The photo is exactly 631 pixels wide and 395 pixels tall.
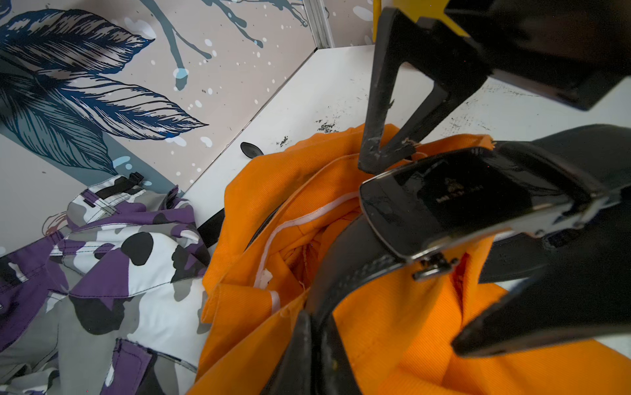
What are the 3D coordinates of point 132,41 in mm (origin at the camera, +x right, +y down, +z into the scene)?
(-313, -245, 382)

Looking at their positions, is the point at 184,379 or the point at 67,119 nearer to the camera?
the point at 184,379

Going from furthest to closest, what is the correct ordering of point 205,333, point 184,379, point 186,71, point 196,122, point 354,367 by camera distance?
point 196,122 → point 186,71 → point 205,333 → point 184,379 → point 354,367

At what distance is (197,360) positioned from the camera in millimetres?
193

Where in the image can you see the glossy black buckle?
(471, 205)

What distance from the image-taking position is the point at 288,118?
49.1 cm

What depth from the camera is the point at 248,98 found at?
568 millimetres

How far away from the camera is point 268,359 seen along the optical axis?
117mm

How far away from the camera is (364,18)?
0.58 meters

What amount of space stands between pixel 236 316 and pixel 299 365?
0.400 ft

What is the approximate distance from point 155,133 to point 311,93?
335 mm

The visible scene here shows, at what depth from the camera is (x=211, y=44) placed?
474mm

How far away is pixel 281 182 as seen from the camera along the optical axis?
216 mm

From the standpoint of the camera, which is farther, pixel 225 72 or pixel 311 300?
pixel 225 72

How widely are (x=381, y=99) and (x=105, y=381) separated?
338 millimetres

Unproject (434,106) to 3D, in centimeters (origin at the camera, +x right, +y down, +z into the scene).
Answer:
(7.1, -4.8, 13.0)

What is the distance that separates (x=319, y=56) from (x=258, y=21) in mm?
172

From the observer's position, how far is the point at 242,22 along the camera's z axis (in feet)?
1.68
